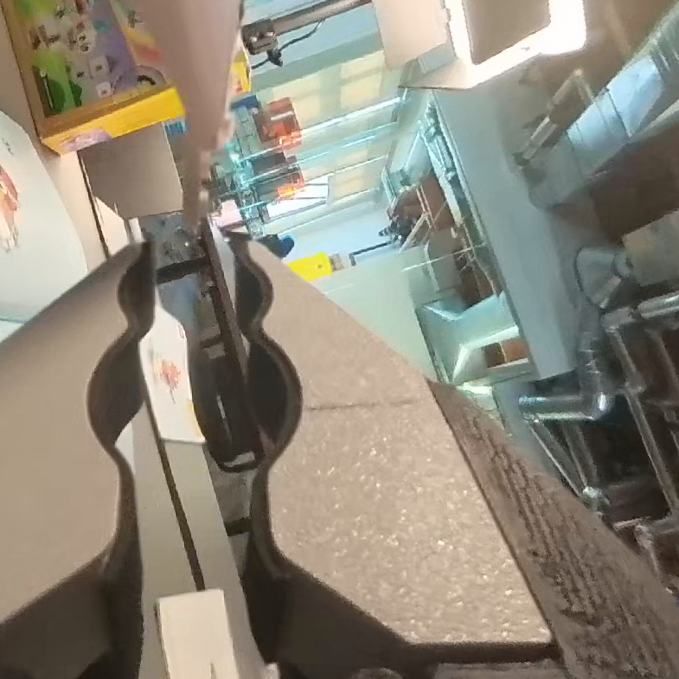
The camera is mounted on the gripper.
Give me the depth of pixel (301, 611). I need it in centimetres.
7.2 cm

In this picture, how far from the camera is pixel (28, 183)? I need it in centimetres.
32.8 cm

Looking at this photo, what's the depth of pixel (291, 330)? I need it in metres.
0.107 m

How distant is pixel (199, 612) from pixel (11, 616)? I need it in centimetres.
44.6 cm

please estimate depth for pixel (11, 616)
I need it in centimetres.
6.2 cm

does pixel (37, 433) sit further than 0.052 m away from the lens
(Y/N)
Y

